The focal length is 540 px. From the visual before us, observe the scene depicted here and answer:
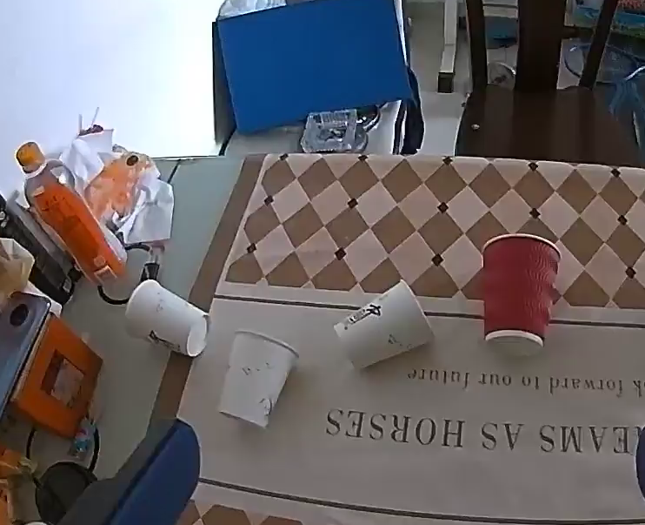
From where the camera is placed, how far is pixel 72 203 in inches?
24.26

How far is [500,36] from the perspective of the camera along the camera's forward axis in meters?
2.094

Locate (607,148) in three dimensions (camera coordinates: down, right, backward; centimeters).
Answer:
(-28.5, 68.9, -115.4)

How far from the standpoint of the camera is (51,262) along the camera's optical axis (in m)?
0.699

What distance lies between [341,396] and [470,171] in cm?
36.6

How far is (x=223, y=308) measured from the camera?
668 millimetres

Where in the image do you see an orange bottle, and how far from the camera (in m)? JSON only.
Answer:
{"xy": [67, 213], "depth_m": 0.614}

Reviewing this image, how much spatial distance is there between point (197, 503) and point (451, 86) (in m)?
1.856

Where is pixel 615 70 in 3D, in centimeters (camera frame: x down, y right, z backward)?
(-71.6, 105.0, -165.4)

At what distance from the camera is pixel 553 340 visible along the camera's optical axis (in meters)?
0.555

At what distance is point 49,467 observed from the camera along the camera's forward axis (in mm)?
554

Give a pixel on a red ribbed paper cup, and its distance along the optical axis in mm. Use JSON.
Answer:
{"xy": [519, 294], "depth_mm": 524}

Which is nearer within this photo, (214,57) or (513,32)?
(214,57)

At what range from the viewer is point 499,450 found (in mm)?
497

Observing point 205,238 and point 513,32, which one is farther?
point 513,32

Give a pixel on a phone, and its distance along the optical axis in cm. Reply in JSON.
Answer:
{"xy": [6, 360], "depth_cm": 52.0}

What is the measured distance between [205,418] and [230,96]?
968 millimetres

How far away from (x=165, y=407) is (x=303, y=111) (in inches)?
34.72

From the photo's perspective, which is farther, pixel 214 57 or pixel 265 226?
pixel 214 57

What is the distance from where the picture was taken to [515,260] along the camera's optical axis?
54.0 centimetres

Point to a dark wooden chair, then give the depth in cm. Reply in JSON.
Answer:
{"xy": [545, 42], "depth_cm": 120.3}
